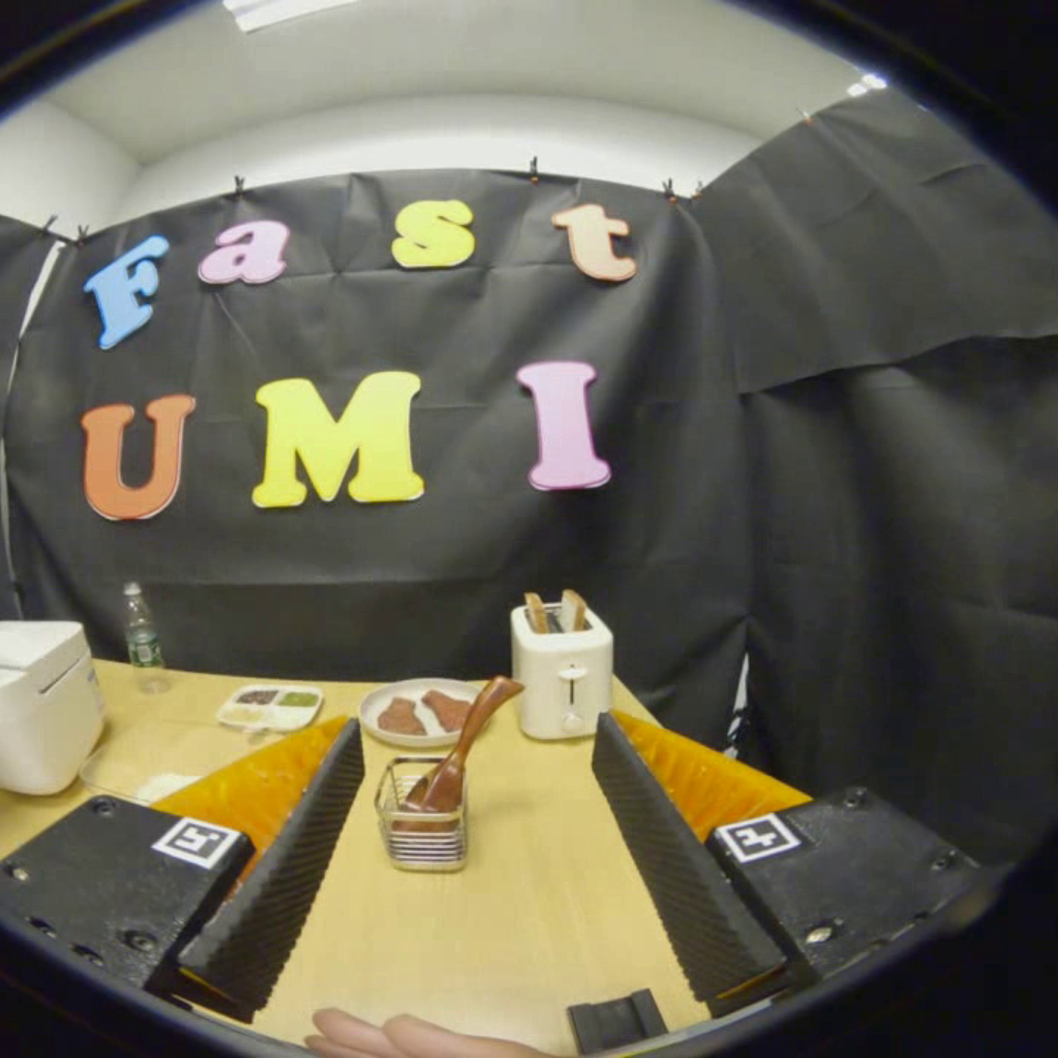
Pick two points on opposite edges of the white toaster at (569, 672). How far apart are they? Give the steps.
Physical span ≈ 12.6 cm
Edges: (513, 672), (612, 672)
Span in the image = 612 - 513 = 99 px
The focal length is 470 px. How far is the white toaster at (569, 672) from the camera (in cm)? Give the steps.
Distance from the camera = focal length × physical span / span in the image = 470 × 12.6 / 99 = 59.8 cm
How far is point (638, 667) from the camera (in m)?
0.94
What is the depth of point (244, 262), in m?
0.84
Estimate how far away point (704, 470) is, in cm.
89.9
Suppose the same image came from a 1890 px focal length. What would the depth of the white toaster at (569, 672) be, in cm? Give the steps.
Distance from the camera = focal length × physical span / span in the image = 1890 × 12.6 / 99 = 240.5 cm
